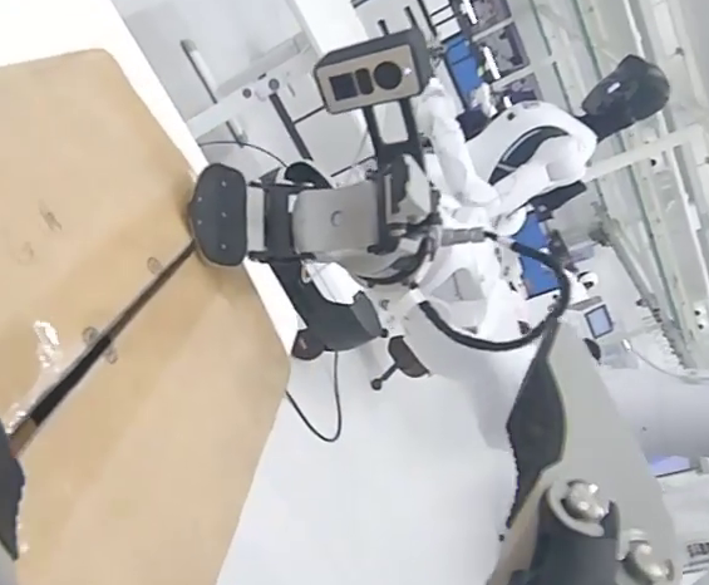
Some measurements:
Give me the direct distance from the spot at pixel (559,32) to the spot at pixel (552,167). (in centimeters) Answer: 510.6cm.
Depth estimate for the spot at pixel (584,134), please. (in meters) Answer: 1.881m.
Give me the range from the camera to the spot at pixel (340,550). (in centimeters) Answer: 230.6cm.
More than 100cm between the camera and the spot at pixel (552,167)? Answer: Yes.
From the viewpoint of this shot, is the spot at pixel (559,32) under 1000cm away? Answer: Yes.
